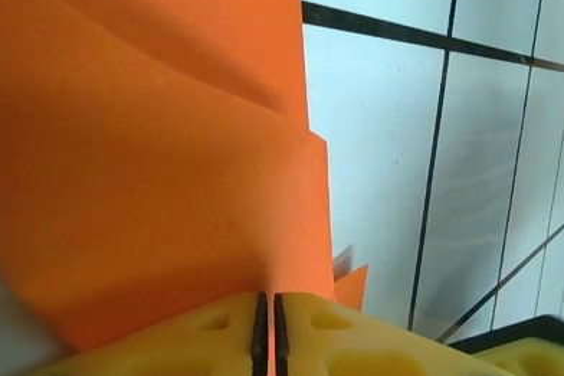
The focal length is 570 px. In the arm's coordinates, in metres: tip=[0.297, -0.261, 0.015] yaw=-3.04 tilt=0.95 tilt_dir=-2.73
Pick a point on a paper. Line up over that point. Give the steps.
Paper: at (94, 49)
Going straight down, the gripper lands at: (232, 301)
Gap right in the image ≈ -0.027 m
Gap up in the image ≈ 0.046 m
Image right, in the arm's axes = (cos(yaw), sin(yaw)) = (cos(-3.04), sin(-3.04)) = (-0.995, -0.101)
Image up, in the arm's axes = (-sin(yaw), cos(yaw)) = (0.101, -0.995)
Move = gap right * image right + gap up * image up = -0.027 * (-0.995, -0.101) + 0.046 * (0.101, -0.995) = (0.032, -0.043) m
Target = tip + move = (0.297, -0.261) + (0.032, -0.043) = (0.329, -0.304) m
Distance to move = sqrt(0.032^2 + (-0.043)^2) = 0.054 m
Lined up before the move (within 0.02 m)? 0.054 >= 0.02, so no
